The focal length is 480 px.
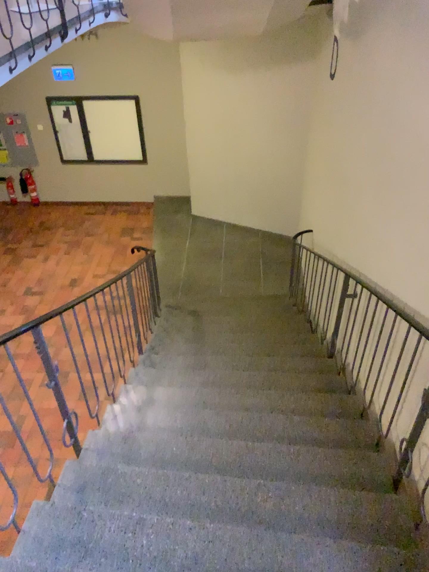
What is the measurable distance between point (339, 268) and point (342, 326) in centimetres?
46

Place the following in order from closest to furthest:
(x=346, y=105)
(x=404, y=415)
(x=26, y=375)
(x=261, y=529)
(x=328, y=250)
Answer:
(x=261, y=529) < (x=26, y=375) < (x=404, y=415) < (x=346, y=105) < (x=328, y=250)

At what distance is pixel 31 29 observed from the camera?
3453 mm

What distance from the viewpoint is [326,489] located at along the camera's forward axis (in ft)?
7.46

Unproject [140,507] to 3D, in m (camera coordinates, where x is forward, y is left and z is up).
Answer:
(2.05, 0.31, -0.98)

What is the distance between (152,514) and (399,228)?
1942 mm

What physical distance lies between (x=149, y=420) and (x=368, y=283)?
1609 millimetres

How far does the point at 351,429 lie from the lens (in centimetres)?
282

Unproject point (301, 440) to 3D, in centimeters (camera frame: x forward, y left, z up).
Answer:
(268, -49, -90)

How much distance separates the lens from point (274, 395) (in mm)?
3281

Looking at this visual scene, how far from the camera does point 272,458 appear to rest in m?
2.50

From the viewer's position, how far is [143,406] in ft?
10.1

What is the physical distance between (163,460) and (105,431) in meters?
0.47

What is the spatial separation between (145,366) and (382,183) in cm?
221

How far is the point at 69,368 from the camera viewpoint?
259cm

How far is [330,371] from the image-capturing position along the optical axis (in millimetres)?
3771

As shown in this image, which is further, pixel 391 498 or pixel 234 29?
pixel 234 29

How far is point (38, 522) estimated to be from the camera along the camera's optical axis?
1.92m

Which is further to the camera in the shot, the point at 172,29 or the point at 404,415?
the point at 172,29

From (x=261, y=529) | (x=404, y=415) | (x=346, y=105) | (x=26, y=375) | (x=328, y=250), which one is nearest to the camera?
(x=261, y=529)

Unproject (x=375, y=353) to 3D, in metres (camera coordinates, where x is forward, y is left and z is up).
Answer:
(2.90, -0.98, -0.44)

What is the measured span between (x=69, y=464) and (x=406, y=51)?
9.07 ft
